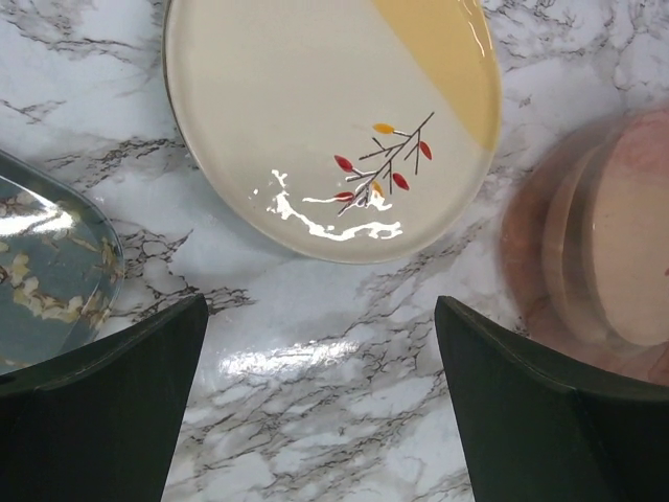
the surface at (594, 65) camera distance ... 372 millimetres
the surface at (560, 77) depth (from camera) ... 356 millimetres
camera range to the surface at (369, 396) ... 303 millimetres
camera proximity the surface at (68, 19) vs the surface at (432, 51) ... the surface at (68, 19)
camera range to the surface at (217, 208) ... 244 millimetres
